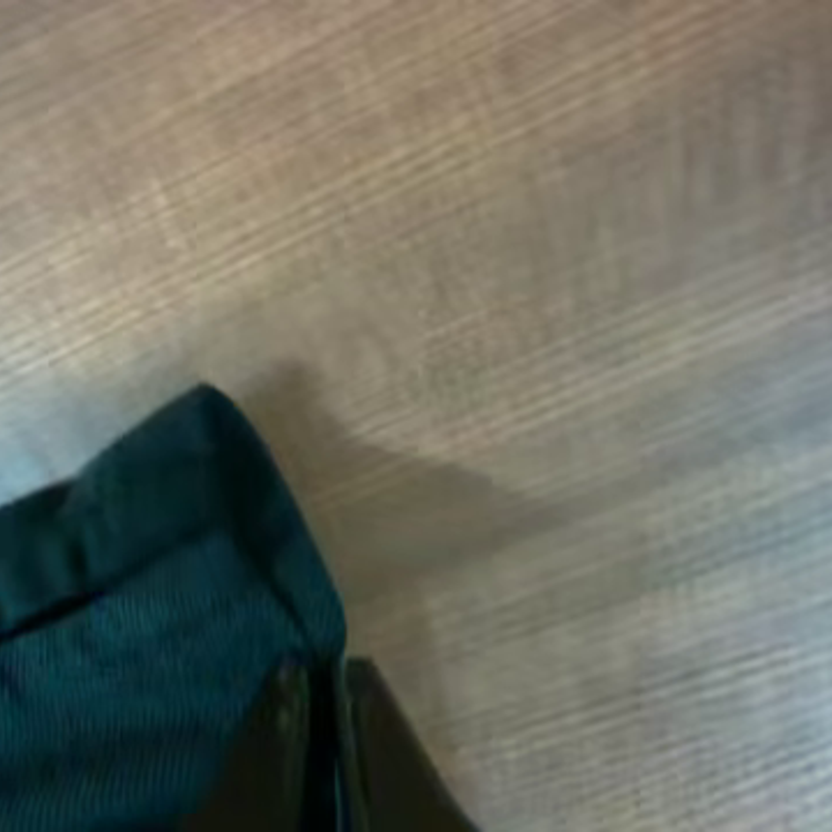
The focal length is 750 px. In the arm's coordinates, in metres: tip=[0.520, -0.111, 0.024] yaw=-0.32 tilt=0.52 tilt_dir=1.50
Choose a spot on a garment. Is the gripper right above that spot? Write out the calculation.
Garment: pixel (12, 689)
Going straight down, the gripper lands at: (363, 635)
Error right in the image ≈ -0.060 m
Error up in the image ≈ -0.010 m
Image right, in the arm's axes = (cos(yaw), sin(yaw)) = (cos(-0.32), sin(-0.32)) = (0.949, -0.315)
Image up, in the arm's axes = (-sin(yaw), cos(yaw)) = (0.315, 0.949)
Move = error right * image right + error up * image up = -0.060 * (0.949, -0.315) + (-0.010) * (0.315, 0.949) = (-0.060, 0.009) m
Target = tip + move = (0.520, -0.111) + (-0.060, 0.009) = (0.460, -0.102) m
Length of the move = sqrt((-0.060)^2 + 0.009^2) = 0.061 m
Lined up (within 0.02 m)? 0.061 >= 0.02, so no
